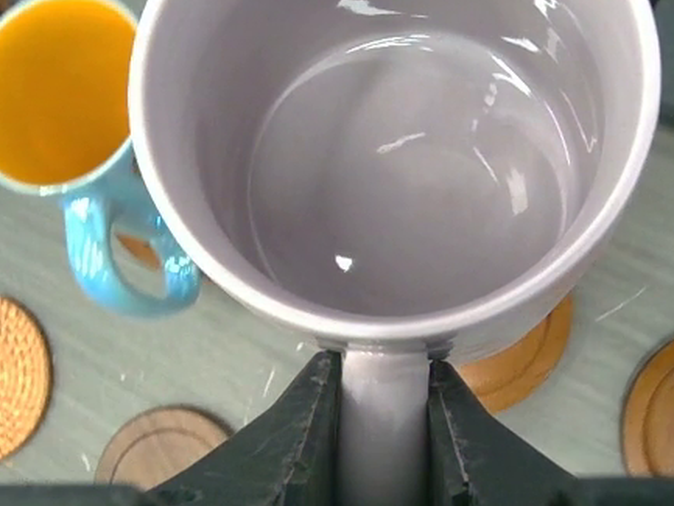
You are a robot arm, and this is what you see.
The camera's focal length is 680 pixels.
Query: What's the range from the camera to the point at x=341, y=98, in inches?
Result: 6.3 inches
Query: Given 30 inches, is the point at x=97, y=36 nearer the camera than that? Yes or no?
Result: Yes
Query: Determine whether the point at x=604, y=500 is located at a distance greater than 3 inches from the camera. Yes or no?
Result: No
Query: The point at x=643, y=97 further away than the point at x=44, y=189? Yes or no?
Result: No
